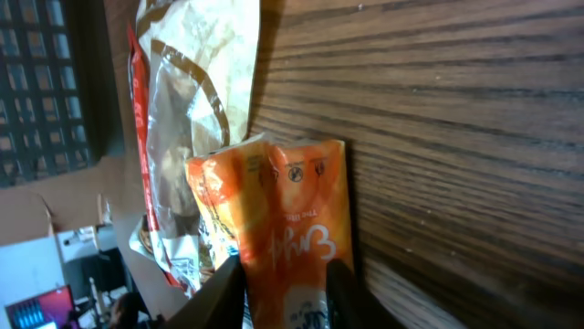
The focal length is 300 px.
> what correction lines the end effector up with the snack bag at (268, 187)? horizontal and vertical
left: 0.2 inches, up: 1.2 inches
